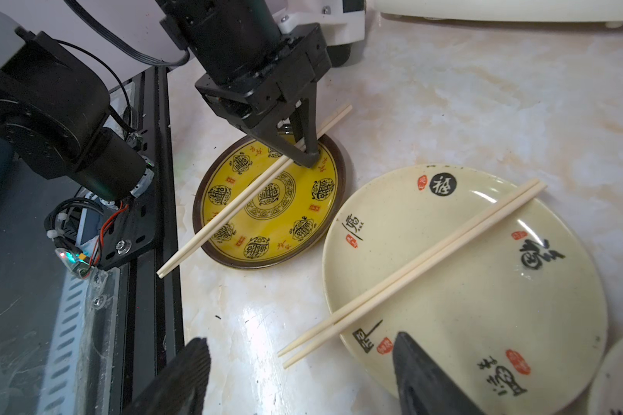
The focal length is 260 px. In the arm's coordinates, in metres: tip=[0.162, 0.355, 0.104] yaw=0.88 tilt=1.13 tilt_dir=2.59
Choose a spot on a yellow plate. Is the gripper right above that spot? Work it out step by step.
Yellow plate: pixel (290, 204)
Where the gripper would land: (340, 378)
Error right in the picture ≈ -0.034 m
Error up in the picture ≈ 0.128 m
Picture right, in the arm's axes = (cos(yaw), sin(yaw)) = (cos(0.88), sin(0.88)) = (0.637, 0.771)
Picture up, in the arm's axes = (-sin(yaw), cos(yaw)) = (-0.771, 0.637)
Move = error right × picture right + error up × picture up = -0.034 × (0.637, 0.771) + 0.128 × (-0.771, 0.637) = (-0.120, 0.055) m
Goal = tip + move = (0.162, 0.355) + (-0.120, 0.055) = (0.042, 0.410) m
Distance to move = √((-0.120)² + 0.055²) = 0.132 m
Lined up (within 0.02 m)? 0.132 ≥ 0.02, so no
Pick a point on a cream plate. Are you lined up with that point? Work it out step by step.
Cream plate: pixel (479, 301)
Where the gripper would land: (340, 378)
Error right in the picture ≈ 0.091 m
Error up in the picture ≈ 0.036 m
Picture right, in the arm's axes = (cos(yaw), sin(yaw)) = (cos(0.88), sin(0.88)) = (0.637, 0.771)
Picture up, in the arm's axes = (-sin(yaw), cos(yaw)) = (-0.771, 0.637)
Move = error right × picture right + error up × picture up = 0.091 × (0.637, 0.771) + 0.036 × (-0.771, 0.637) = (0.030, 0.093) m
Goal = tip + move = (0.162, 0.355) + (0.030, 0.093) = (0.192, 0.448) m
Distance to move = √(0.030² + 0.093²) = 0.098 m
Lined up (within 0.02 m)? 0.098 ≥ 0.02, so no
